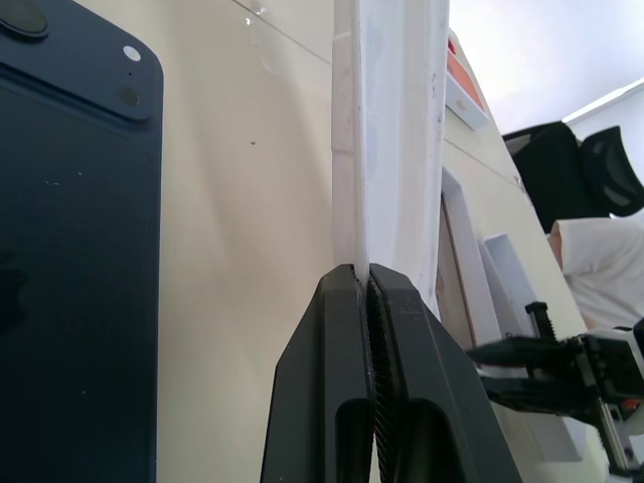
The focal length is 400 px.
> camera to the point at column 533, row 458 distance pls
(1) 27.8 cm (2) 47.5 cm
(1)
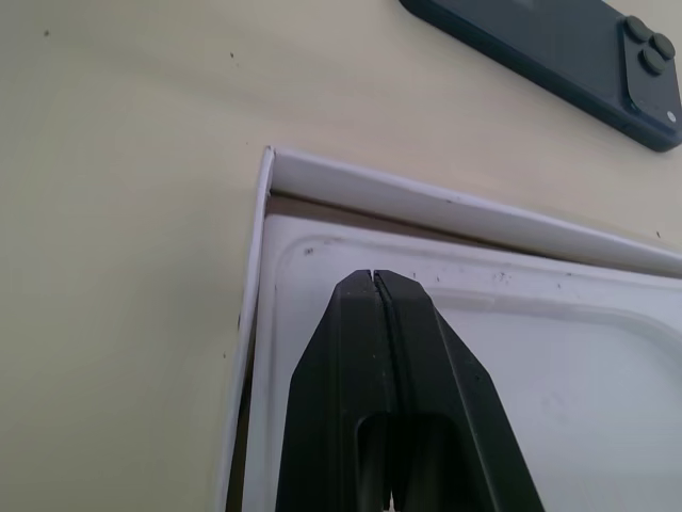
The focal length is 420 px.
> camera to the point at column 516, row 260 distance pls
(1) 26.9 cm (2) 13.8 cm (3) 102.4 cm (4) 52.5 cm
(2)
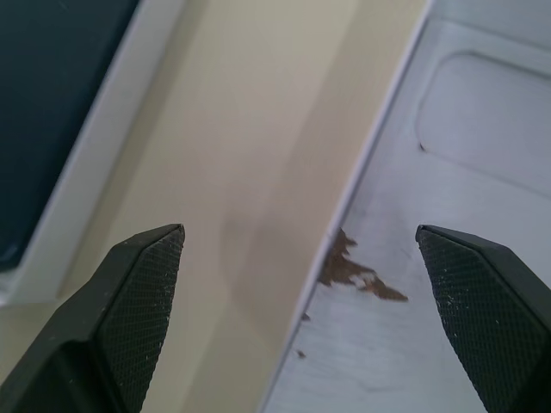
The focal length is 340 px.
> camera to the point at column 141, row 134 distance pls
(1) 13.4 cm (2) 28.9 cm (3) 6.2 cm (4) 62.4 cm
(1)
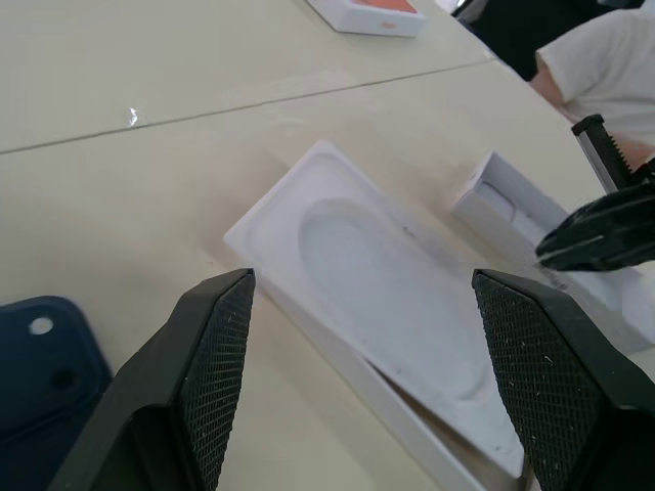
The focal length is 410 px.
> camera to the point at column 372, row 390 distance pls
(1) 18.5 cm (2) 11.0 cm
(1)
